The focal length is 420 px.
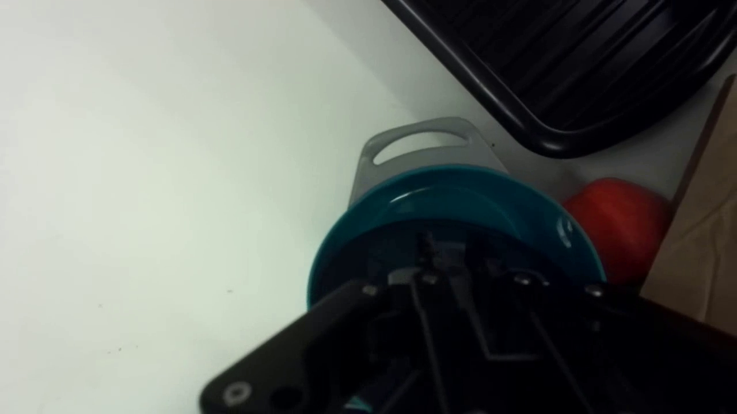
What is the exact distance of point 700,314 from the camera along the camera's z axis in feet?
0.482

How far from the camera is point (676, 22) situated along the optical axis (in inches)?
9.09

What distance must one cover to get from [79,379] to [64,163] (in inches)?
5.38

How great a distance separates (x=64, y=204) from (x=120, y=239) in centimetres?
4.2

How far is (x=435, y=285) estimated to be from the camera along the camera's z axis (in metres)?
0.124

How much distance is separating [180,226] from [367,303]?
183 mm

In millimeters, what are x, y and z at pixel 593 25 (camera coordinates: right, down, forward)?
(124, -102, 235)

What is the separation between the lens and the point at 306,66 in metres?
0.247

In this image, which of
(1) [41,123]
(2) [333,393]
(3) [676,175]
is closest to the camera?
(2) [333,393]

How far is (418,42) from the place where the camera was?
24.2 centimetres

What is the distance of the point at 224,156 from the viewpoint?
0.252 meters

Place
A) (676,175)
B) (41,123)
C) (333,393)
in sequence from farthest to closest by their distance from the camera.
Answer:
(41,123) > (676,175) > (333,393)

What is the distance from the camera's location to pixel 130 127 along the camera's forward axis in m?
0.256

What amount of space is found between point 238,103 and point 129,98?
67mm

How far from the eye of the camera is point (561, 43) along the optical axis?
0.237m

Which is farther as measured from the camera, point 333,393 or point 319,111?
point 319,111

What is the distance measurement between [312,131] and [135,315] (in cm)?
15.9

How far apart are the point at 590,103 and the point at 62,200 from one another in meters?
0.319

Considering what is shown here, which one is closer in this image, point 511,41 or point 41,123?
point 511,41

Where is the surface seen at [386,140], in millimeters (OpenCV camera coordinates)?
(9, -39, 243)

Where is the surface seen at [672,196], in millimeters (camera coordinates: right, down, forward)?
(170, -7, 238)

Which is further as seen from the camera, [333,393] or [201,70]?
[201,70]

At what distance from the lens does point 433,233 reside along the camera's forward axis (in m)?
0.165
